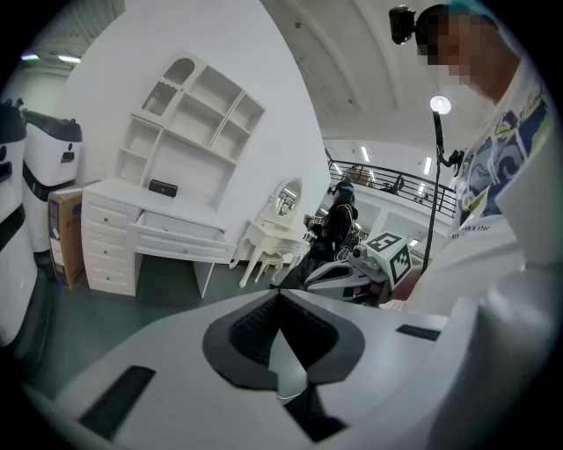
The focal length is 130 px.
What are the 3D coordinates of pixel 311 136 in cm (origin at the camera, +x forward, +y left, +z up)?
(179.6, -48.8, 135.8)

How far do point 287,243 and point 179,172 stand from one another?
1.42 metres

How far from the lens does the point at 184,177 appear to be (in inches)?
41.23

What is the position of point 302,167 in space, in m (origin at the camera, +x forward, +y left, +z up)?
(1.927, -0.338, 0.880)

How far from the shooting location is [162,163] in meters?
0.88

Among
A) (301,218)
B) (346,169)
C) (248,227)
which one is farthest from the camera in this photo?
(346,169)

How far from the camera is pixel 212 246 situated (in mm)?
703

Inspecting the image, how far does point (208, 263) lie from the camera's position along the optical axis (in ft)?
3.52

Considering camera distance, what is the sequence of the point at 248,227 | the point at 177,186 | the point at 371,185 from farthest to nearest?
the point at 371,185
the point at 248,227
the point at 177,186

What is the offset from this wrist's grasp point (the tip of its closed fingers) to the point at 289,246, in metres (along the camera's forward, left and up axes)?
(1.662, -0.123, -0.242)

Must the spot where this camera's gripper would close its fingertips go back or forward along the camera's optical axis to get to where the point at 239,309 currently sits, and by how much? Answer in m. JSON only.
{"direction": "back", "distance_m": 0.037}

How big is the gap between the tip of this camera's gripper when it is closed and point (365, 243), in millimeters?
181

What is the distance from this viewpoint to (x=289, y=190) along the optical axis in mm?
1939

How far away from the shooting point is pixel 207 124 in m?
0.97

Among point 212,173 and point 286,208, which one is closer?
point 212,173

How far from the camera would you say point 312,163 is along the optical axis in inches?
79.84

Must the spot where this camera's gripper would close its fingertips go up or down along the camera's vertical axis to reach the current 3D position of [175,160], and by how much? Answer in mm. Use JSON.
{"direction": "up", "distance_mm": 632}

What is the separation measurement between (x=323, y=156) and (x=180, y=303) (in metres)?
2.78

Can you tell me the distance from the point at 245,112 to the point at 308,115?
38.92 inches

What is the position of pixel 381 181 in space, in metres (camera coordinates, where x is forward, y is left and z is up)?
(3.750, -3.428, 1.469)

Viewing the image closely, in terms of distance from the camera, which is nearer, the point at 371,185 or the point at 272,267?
the point at 272,267

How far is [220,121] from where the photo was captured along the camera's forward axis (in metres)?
0.94

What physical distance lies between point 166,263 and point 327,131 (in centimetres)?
647.7

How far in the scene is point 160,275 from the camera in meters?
1.00

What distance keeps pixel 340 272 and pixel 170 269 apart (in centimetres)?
164.0

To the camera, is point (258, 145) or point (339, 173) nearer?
point (258, 145)

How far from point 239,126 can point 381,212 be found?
4089 millimetres
